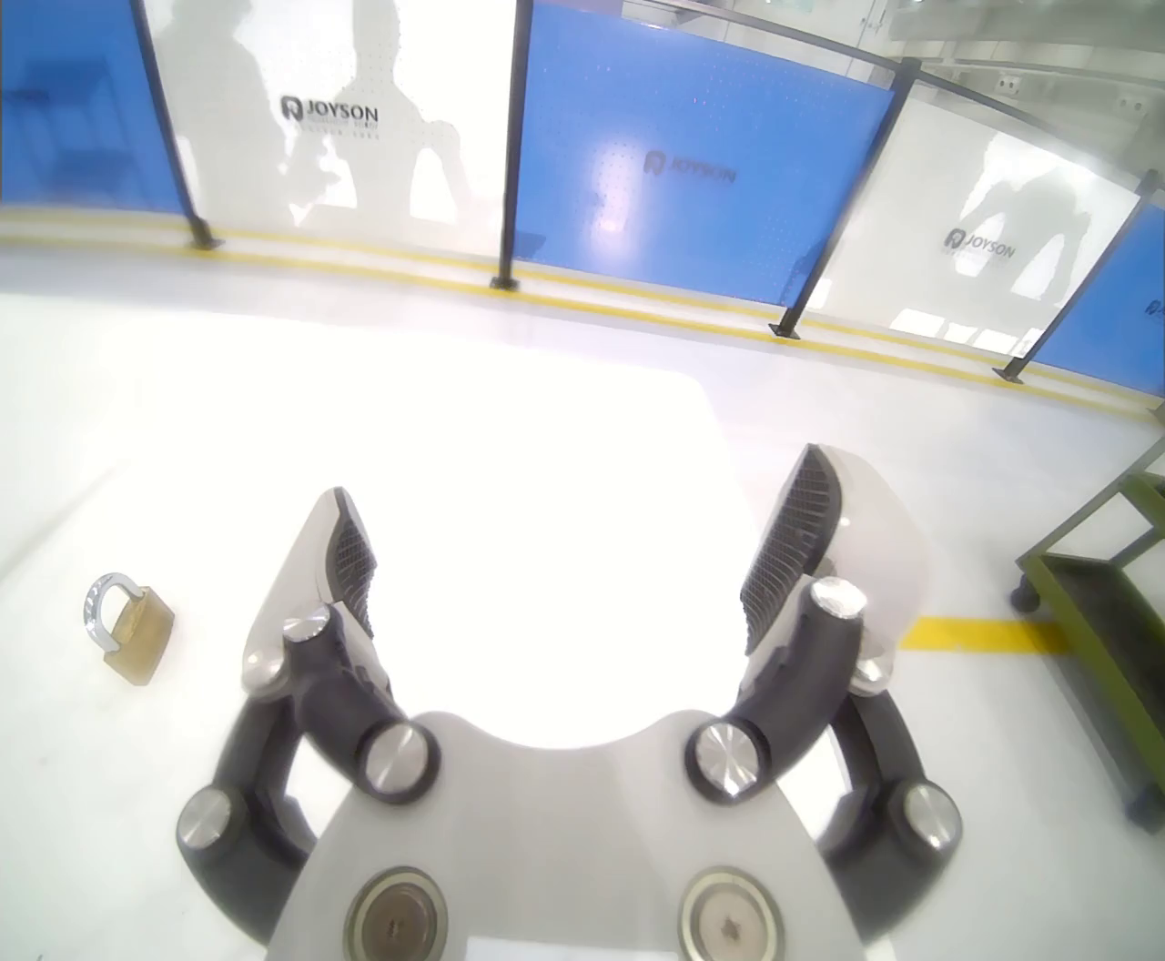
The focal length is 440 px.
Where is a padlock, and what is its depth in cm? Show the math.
Location: (135, 645)
Edges: (105, 663), (143, 588)
Size in the image = √((143 − 105)² + (663 − 588)²) = 84 px
Actual size ≈ 4.1 cm
Depth = focal length × actual size ÷ size in the image = 440 × 4.1 ÷ 84 = 21.5 cm
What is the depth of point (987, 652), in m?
1.041
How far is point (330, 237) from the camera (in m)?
2.011
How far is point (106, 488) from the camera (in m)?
0.313
